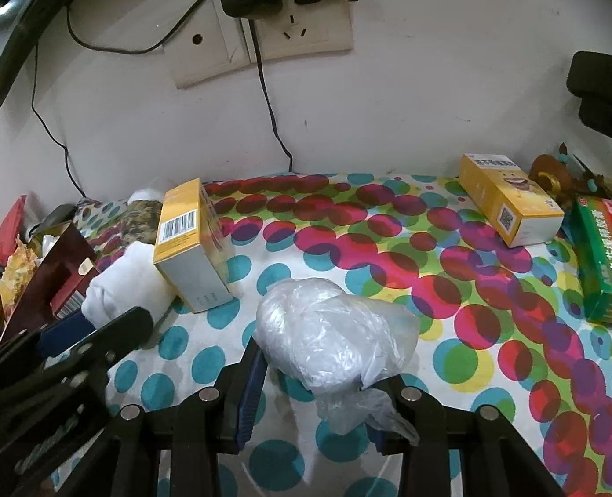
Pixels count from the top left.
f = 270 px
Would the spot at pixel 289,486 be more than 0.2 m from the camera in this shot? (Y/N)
N

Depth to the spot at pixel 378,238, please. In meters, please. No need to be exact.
approx. 0.18 m

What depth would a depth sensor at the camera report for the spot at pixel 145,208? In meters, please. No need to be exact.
approx. 0.18 m

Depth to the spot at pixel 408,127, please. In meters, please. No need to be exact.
approx. 0.21 m

